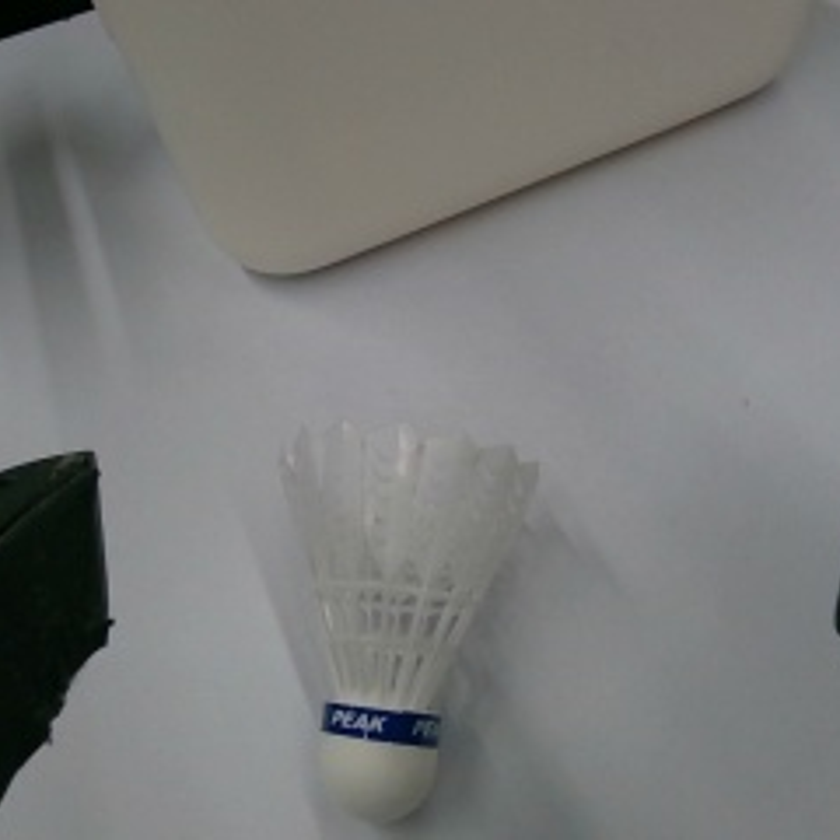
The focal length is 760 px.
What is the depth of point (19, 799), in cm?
18.5
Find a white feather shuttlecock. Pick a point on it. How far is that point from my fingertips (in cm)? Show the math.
Where the fingertips would meet: at (454, 464), depth ~ 11.2 cm
White feather shuttlecock: at (400, 596), depth ~ 16.1 cm
Forward = object depth - fingertip depth = 16.1 - 11.2 = 4.9 cm
Right of the fingertips ~ -0.7 cm
Down from the fingertips ~ 3.1 cm
Total distance = sqrt(forward**2 + right**2 + down**2) = sqrt(4.9**2 + (-0.7)**2 + 3.1**2) = 5.8 cm
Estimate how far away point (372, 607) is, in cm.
16.1
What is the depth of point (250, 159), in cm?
22.9
